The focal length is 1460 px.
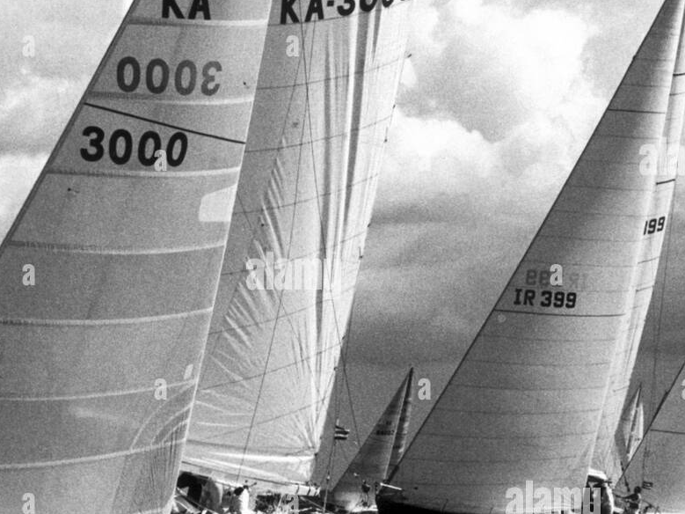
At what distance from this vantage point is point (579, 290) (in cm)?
3584

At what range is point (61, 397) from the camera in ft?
63.5

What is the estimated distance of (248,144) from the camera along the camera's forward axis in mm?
25327

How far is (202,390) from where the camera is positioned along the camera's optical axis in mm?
25202

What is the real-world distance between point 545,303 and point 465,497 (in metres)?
5.13

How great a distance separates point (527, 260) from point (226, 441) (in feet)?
42.1

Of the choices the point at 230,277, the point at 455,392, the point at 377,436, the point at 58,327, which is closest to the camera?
the point at 58,327

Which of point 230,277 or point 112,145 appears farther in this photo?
point 230,277

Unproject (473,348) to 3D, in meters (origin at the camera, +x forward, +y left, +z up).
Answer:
(35.53, -3.19, -2.22)

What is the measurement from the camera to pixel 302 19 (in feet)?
84.3

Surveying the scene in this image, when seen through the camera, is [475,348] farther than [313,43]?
Yes

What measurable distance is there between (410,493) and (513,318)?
4.99 meters

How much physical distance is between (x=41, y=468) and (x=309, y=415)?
8155 mm

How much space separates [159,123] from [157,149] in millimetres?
346

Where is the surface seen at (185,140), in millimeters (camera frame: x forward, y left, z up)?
(20100, 2170, 1605)

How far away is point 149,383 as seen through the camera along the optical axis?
20318 mm

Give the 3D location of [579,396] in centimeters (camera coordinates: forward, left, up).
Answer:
(3642, -589, -348)

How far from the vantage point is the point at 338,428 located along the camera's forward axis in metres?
28.4

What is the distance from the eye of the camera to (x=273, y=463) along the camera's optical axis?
26.1 m

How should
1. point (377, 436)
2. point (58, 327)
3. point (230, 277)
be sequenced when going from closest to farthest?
point (58, 327) < point (230, 277) < point (377, 436)

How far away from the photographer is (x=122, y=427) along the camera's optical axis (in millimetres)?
20187

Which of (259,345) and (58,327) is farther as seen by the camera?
(259,345)

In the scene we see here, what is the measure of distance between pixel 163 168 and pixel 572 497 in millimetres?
20854
